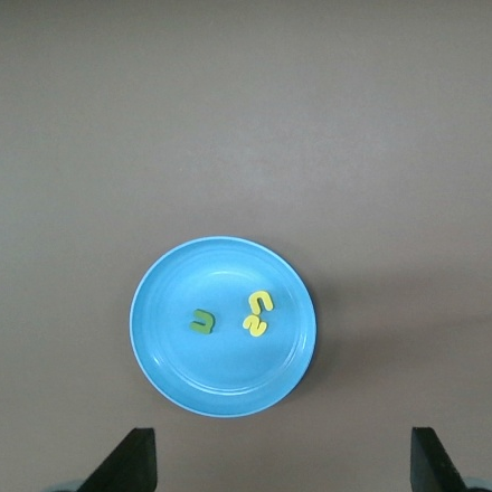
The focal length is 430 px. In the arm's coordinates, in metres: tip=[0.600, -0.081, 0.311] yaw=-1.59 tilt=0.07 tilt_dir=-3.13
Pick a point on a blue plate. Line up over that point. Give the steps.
Blue plate: at (227, 371)
Going straight down, the gripper lands at: (301, 288)
Offset right in the picture: about -0.084 m
Offset up in the picture: about -0.096 m
Picture right, in the arm's axes = (cos(yaw), sin(yaw)) = (cos(-1.59), sin(-1.59)) = (-0.019, -1.000)
Picture up, in the arm's axes = (-sin(yaw), cos(yaw)) = (1.000, -0.019)
Move = offset right * picture right + offset up * picture up = -0.084 * (-0.019, -1.000) + (-0.096) * (1.000, -0.019) = (-0.094, 0.086) m
New position = tip + move = (0.600, -0.081) + (-0.094, 0.086) = (0.506, 0.005) m
Length of the move = sqrt((-0.094)^2 + 0.086^2) = 0.127 m
Lined up to begin with (within 0.02 m)? 0.127 >= 0.02, so no
